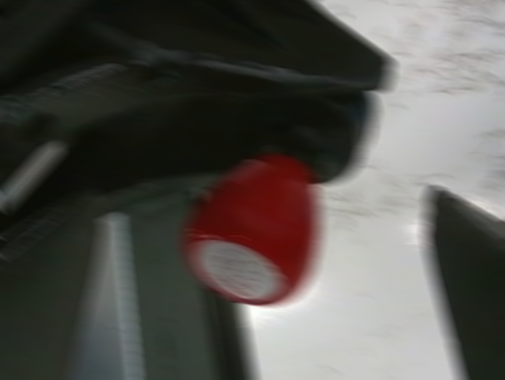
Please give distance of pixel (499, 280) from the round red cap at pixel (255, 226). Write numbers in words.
Six centimetres.
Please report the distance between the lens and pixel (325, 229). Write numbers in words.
Forty-six centimetres.
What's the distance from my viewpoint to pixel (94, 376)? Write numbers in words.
Sixty-six centimetres.
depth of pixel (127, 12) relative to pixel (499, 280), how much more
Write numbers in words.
Five centimetres.
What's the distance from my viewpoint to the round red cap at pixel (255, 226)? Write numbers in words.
Fifteen centimetres.
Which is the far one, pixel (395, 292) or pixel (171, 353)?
Pixel (171, 353).
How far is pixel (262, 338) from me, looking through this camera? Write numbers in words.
Forty-nine centimetres.
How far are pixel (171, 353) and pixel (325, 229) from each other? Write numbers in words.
Twenty-one centimetres.
